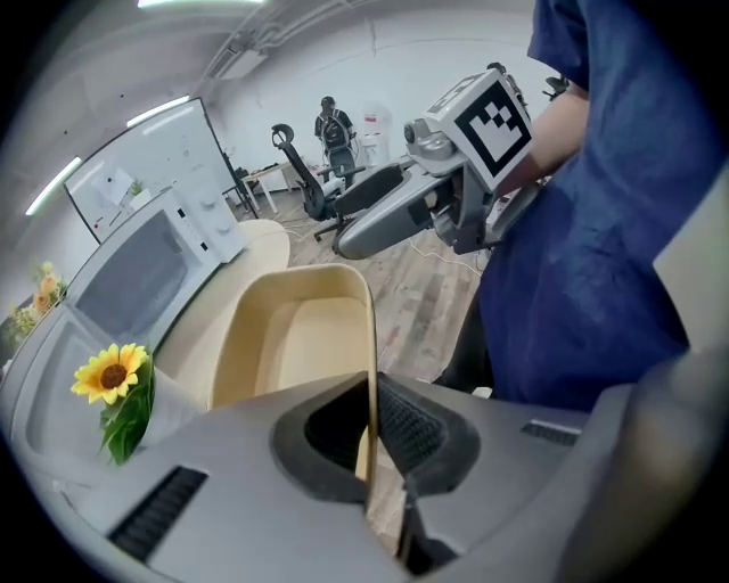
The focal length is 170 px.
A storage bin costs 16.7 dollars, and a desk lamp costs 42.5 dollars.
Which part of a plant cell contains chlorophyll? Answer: The chloroplast.
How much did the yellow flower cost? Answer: The photo can't tell how much the flower cost.
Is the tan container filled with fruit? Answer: No, it's empty.
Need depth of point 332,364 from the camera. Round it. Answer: 14 centimeters
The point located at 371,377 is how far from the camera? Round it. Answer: 10 centimeters
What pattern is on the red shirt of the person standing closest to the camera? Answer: The shirt is plain dark blue, not red.
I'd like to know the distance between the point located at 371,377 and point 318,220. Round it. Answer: 155 centimeters
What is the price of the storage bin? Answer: The storage bin costs 16.7 dollars.
